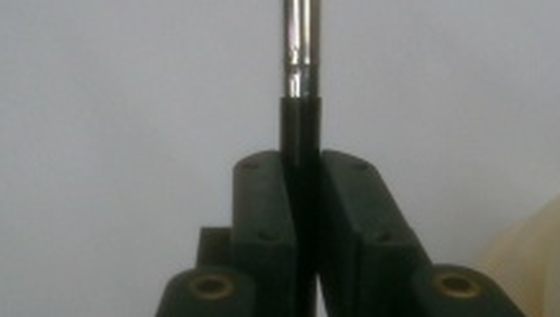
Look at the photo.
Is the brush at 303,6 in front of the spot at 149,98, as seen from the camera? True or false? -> True.
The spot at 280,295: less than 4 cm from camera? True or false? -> False.
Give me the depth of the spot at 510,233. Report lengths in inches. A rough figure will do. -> 8 in.
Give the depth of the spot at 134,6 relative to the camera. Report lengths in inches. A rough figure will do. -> 10 in.
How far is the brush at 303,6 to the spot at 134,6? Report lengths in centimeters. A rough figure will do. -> 18 cm.
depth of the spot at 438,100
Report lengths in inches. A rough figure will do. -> 9 in.
